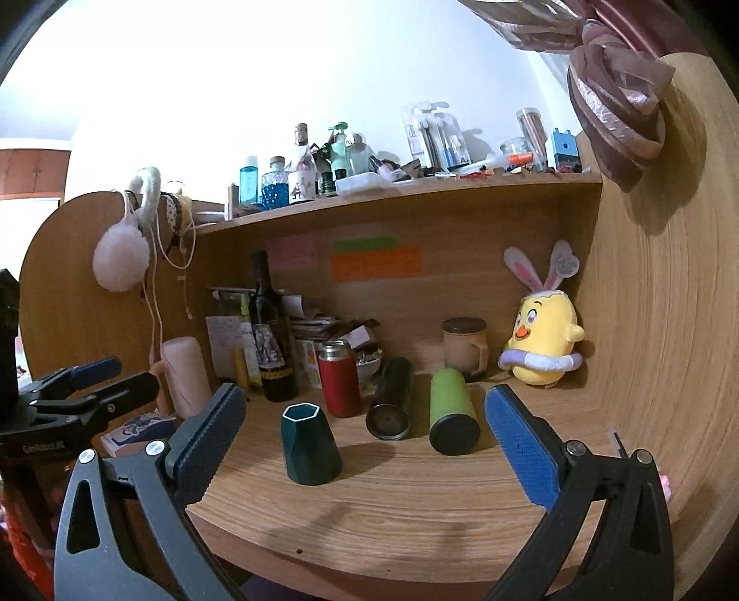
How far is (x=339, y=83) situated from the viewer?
0.584 metres

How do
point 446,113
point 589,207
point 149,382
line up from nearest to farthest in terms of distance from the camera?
point 149,382 → point 589,207 → point 446,113

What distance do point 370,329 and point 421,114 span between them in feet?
1.609

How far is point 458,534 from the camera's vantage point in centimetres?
19.8

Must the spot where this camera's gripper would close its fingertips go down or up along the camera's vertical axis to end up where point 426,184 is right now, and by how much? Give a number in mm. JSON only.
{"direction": "up", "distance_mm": 208}

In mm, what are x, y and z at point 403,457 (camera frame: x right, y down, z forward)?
(53, 202, 342)

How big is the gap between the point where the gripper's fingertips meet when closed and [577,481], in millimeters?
99

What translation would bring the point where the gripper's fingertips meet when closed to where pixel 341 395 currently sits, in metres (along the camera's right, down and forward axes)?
(-0.038, 0.111, 0.326)

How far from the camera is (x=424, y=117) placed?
0.494 meters

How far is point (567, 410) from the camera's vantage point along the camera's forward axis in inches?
14.03

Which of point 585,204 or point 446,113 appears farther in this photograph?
point 446,113

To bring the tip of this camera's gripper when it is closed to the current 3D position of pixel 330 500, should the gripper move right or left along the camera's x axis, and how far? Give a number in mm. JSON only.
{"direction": "left", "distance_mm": 39}

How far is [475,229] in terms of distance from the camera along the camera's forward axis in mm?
559

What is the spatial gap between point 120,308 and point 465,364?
2.156ft

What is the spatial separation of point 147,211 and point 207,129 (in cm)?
56.0

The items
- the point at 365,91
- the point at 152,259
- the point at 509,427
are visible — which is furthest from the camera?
the point at 365,91

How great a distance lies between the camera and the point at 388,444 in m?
0.376

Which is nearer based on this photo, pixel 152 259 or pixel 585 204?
pixel 585 204

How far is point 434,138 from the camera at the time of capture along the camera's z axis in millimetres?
506

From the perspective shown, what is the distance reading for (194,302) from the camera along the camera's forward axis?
54.8 cm

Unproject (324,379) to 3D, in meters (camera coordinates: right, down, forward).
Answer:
(-0.064, 0.121, 0.458)

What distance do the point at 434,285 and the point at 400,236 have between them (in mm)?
132

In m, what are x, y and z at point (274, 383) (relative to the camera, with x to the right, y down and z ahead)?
(-0.176, 0.149, 0.526)

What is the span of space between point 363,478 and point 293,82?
935mm

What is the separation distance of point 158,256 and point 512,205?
715 millimetres

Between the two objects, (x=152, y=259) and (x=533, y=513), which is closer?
(x=533, y=513)

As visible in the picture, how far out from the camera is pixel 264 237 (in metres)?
0.689
